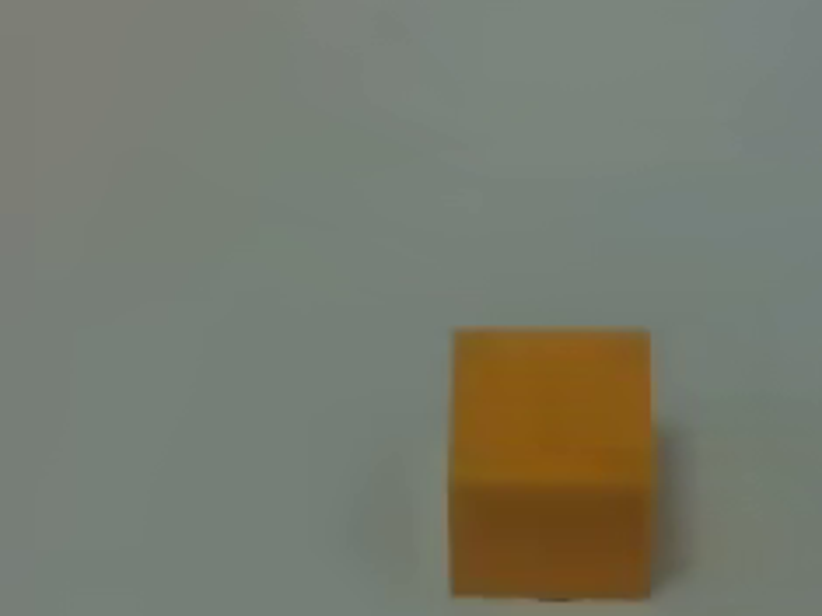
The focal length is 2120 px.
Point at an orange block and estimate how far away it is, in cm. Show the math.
Location: (547, 404)
Edges: (552, 330), (552, 596)
Size in the image = 596 - 330 = 266 px
True size ≈ 5.5 cm
Depth = focal length · true size / size in the image = 2120 · 5.5 / 266 = 43.8 cm
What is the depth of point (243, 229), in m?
0.51
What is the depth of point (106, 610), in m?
0.44
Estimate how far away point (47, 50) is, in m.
0.55
